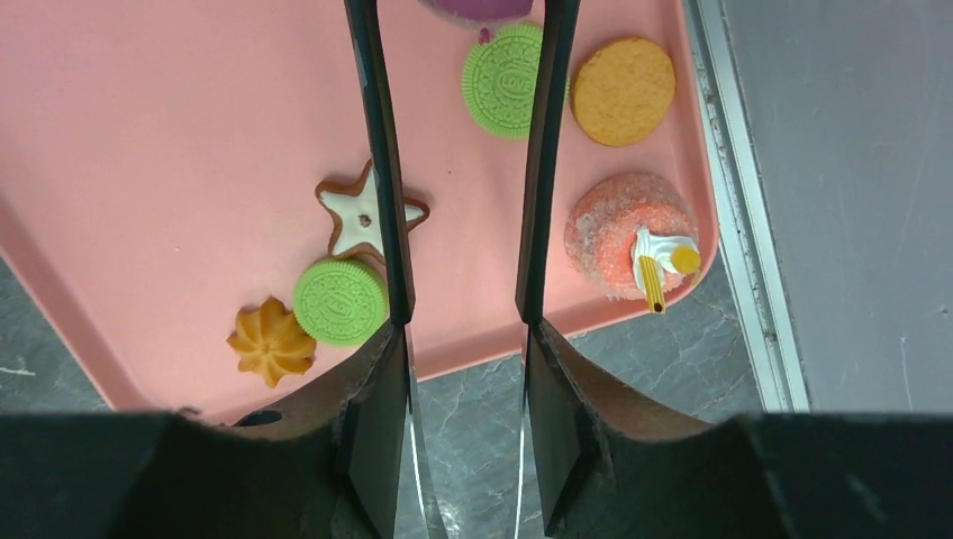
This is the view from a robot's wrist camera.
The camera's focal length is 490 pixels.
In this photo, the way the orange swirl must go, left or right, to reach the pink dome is right.
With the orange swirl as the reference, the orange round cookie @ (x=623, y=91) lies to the right in the picture.
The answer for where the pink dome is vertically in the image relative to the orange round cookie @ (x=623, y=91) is down.
